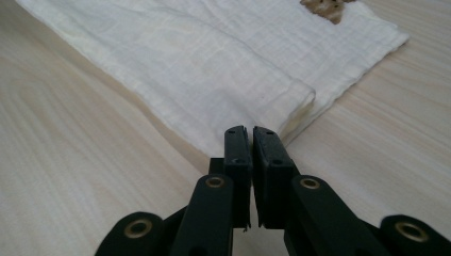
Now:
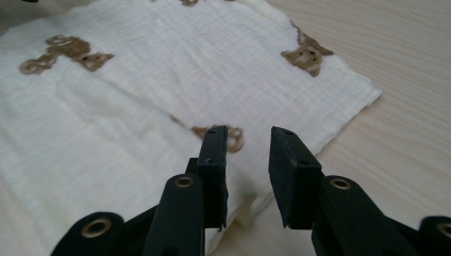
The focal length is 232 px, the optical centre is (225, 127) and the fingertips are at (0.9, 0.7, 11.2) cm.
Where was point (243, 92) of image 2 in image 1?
[260, 40]
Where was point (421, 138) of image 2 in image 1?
[450, 82]
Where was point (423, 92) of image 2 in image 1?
out of view
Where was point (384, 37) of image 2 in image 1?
out of view
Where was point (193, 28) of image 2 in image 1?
out of view
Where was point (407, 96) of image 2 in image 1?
[437, 41]
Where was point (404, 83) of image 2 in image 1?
[434, 28]
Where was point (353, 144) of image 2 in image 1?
[375, 89]
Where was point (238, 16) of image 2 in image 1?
out of view
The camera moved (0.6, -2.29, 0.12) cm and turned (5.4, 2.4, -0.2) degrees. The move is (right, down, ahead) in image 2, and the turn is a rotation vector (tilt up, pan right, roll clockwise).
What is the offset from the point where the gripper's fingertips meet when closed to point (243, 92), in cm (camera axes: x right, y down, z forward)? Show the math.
Same point in image 1: (260, 40)
Lens distortion: small
Without the rotation = (260, 40) rotated by (-5.4, -2.4, 0.2) degrees = (249, 65)
Parallax in y = 65 − 92 = -27 px
Pixels from centre = 65 − 127 = -62 px
Depth = (focal length × move down − pixels from centre × move ahead) ÷ parallax = (232 × (-2.29) − (-62) × 0.12) ÷ (-27) = (-531.28 − (-7.44)) ÷ (-27) = -523.84 ÷ (-27) = 19.4 cm
Right of the camera = (x − centre x) × depth ÷ focal length = (243 − 225) × 19.4 ÷ 232 = 1.5 cm
Down from the camera = (y − centre y) × depth ÷ focal length = (92 − 127) × 19.4 ÷ 232 = -2.9 cm
From the fingertips = (right, down, depth) − fingertips = (1.5, -2.9, 19.4) − (0.9, 0.7, 11.2) = (0.6, -3.6, 8.2) cm
Between the fingers? no
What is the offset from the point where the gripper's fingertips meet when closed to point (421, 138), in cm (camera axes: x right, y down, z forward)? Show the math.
Same point in image 1: (450, 82)
Lens distortion: small
Without the rotation = (450, 82) rotated by (-5.4, -2.4, 0.2) degrees = (429, 106)
Parallax in y = 106 − 138 = -32 px
Pixels from centre = 106 − 127 = -21 px
Depth = (focal length × move down − pixels from centre × move ahead) ÷ parallax = (232 × (-2.29) − (-21) × 0.12) ÷ (-32) = (-531.28 − (-2.52)) ÷ (-32) = -528.76 ÷ (-32) = 16.5 cm
Right of the camera ≈ 14.1 cm
Down from the camera ≈ 0.7 cm
From the fingertips = (right, down, depth) − fingertips = (14.1, 0.7, 16.5) − (0.9, 0.7, 11.2) = (13.2, 0.0, 5.3) cm
Between the fingers? no
